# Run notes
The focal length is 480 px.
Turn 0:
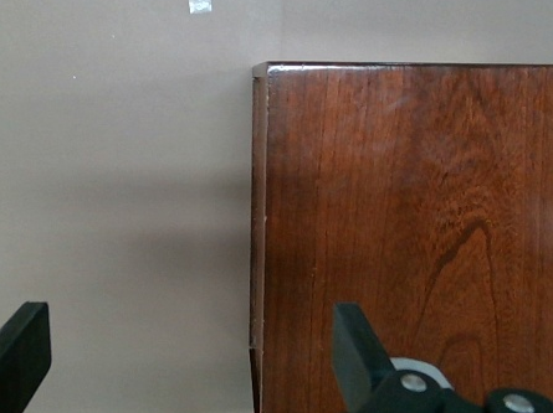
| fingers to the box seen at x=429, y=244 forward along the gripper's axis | 7.3 inches. |
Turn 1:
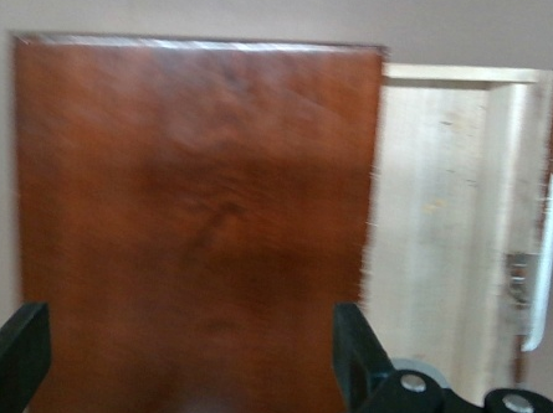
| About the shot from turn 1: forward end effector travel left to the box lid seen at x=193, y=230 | 7.0 inches. |
